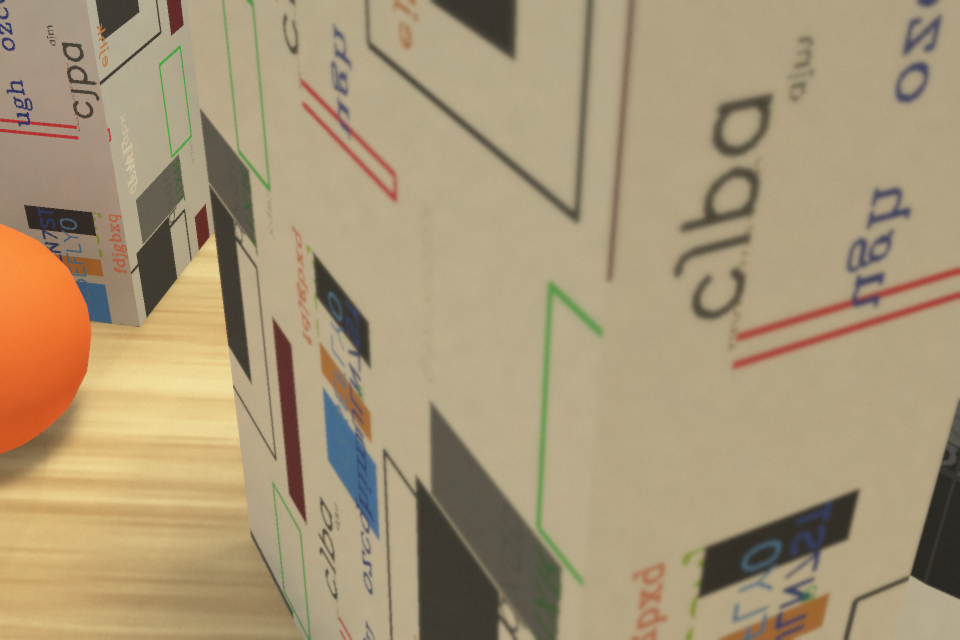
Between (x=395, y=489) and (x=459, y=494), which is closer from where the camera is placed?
(x=459, y=494)

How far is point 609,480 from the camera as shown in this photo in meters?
0.144

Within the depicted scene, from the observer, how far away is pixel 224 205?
0.903 ft

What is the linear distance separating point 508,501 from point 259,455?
0.152 meters

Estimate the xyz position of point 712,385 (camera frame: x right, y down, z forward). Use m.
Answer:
(0.027, 0.008, 0.144)

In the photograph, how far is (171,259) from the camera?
45.1cm

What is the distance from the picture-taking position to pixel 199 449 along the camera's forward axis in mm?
376

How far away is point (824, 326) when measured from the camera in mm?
148

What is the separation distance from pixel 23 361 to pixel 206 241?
149mm

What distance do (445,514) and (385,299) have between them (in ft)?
0.113

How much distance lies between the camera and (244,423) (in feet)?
1.030

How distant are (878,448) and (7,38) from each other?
12.19 inches

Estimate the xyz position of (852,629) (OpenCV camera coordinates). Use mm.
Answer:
(56, 47, 187)

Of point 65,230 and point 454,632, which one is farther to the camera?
point 65,230

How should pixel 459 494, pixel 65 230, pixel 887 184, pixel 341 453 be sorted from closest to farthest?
1. pixel 887 184
2. pixel 459 494
3. pixel 341 453
4. pixel 65 230

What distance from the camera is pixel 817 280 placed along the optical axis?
5.63 inches

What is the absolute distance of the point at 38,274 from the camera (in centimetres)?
35.2

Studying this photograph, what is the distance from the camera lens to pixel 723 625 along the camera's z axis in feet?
0.558

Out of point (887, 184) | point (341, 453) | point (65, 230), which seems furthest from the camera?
point (65, 230)

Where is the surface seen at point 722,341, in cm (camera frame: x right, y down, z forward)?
(2.8, 0.2, 14.1)

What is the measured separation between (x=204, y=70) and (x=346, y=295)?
3.14 inches

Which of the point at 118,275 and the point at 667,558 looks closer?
the point at 667,558

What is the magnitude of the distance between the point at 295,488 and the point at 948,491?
142mm
